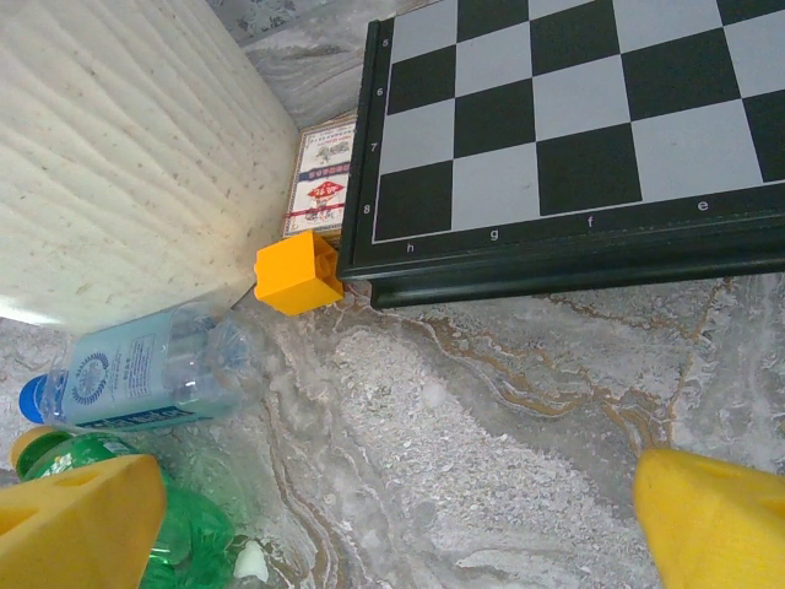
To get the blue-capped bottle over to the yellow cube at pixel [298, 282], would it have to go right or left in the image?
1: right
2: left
1
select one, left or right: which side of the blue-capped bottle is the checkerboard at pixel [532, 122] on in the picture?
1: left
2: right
2
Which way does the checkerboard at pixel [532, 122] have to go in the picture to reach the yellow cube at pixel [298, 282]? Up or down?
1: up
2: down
2
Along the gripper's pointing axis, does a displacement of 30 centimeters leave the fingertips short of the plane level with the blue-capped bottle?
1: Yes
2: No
2
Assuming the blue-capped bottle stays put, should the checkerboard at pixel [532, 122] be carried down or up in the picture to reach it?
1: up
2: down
2
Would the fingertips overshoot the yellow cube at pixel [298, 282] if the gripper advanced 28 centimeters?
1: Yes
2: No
1
